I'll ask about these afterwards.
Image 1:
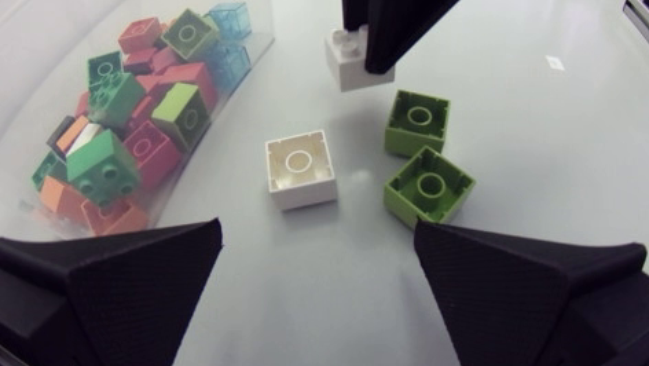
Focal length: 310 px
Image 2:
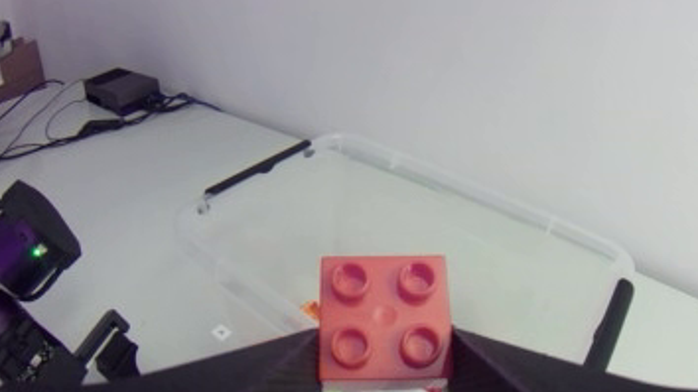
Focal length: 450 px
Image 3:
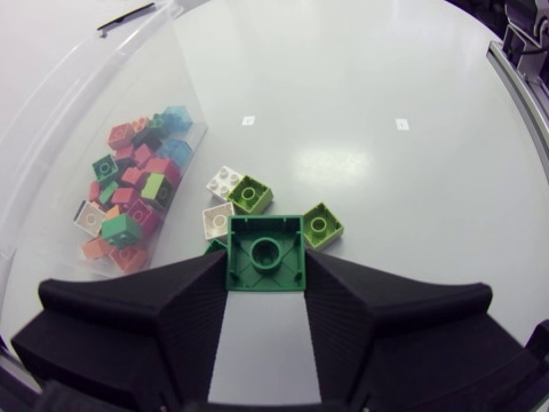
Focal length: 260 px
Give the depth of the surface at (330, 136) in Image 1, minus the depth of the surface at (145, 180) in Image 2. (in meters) -0.504 metres.
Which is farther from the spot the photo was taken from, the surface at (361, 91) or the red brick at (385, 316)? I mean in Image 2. The surface at (361, 91).
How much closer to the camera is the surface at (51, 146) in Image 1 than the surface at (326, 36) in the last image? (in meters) 0.308 metres.
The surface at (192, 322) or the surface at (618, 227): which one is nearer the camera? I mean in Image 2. The surface at (192, 322).
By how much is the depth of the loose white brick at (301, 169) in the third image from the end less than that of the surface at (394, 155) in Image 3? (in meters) 0.108 metres.
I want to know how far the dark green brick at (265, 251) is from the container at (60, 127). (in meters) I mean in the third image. About 0.148 metres.
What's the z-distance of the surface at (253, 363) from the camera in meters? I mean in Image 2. About 0.069 metres.
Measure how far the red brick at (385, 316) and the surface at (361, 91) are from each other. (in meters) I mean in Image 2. About 0.615 metres.
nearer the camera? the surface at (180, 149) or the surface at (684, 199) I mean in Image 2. The surface at (684, 199).
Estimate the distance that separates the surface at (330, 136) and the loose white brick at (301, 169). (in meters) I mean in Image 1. About 0.044 metres.
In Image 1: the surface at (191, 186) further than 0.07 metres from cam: Yes.
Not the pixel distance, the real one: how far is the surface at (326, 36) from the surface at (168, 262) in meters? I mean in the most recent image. About 0.448 metres.
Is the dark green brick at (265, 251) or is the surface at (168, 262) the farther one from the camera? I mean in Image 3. The surface at (168, 262).
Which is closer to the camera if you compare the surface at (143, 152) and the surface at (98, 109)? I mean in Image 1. The surface at (98, 109).
